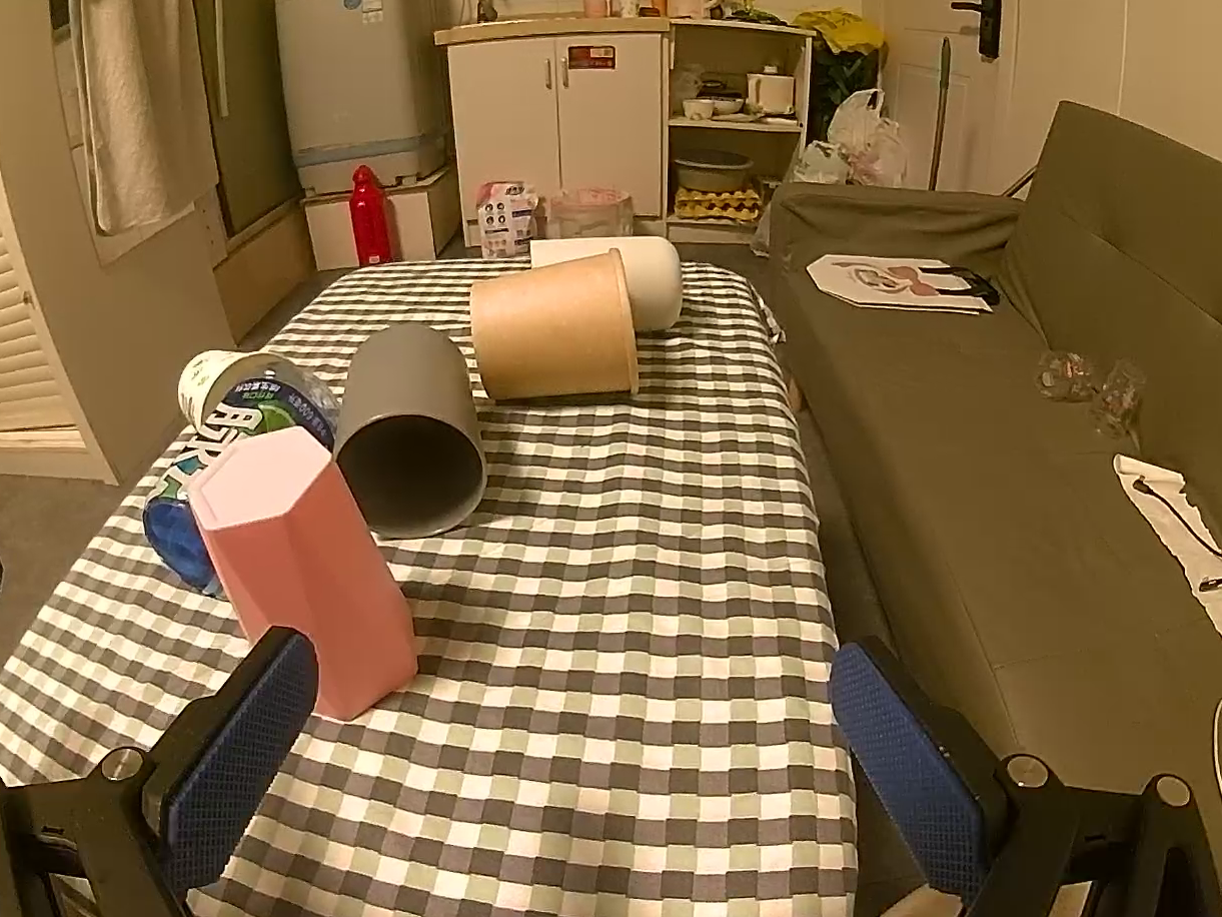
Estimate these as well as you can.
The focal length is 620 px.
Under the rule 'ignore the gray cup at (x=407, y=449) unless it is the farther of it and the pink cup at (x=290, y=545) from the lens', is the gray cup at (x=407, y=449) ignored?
no

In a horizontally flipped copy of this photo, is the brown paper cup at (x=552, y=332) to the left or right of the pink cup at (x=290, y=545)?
left

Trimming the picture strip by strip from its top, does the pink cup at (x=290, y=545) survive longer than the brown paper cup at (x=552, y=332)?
yes

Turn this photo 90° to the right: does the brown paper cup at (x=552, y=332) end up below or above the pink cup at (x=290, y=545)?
below

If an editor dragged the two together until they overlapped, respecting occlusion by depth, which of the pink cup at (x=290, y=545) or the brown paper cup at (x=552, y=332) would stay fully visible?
the pink cup

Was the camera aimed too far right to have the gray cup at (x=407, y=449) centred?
yes

